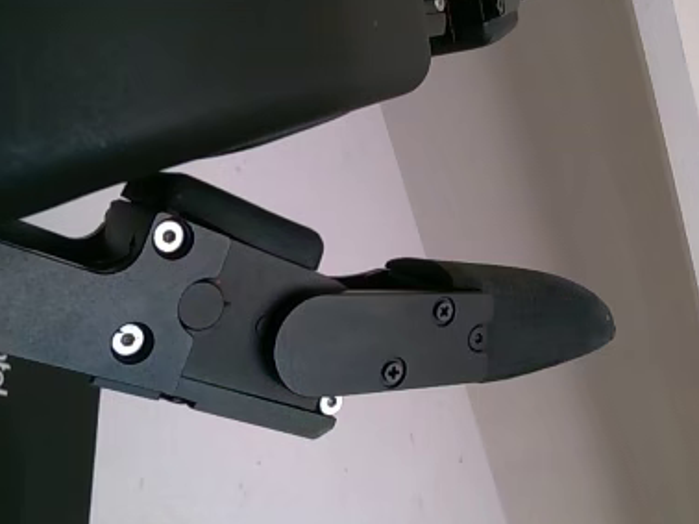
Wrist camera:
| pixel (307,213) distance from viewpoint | 44.1 cm |
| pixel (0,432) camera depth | 19.1 cm |
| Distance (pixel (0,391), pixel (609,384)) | 53.6 cm |
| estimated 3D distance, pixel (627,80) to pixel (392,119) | 18.5 cm |
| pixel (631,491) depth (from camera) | 65.1 cm |
